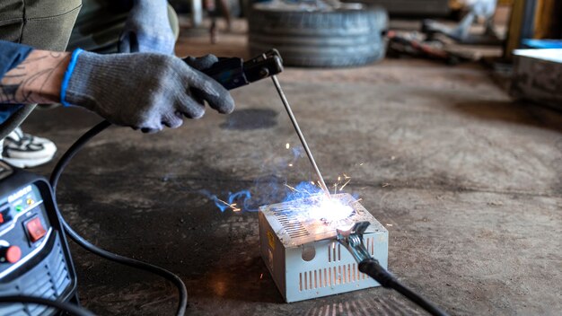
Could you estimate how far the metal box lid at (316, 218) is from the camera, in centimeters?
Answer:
about 117.2 centimeters
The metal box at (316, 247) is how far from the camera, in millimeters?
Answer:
about 1096 millimeters
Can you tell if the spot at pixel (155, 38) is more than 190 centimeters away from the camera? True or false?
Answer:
false
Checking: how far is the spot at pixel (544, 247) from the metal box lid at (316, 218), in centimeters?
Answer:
about 41.0 centimeters
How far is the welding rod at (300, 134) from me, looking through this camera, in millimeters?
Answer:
about 1143 millimeters
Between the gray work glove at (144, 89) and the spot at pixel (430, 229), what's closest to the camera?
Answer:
the gray work glove at (144, 89)
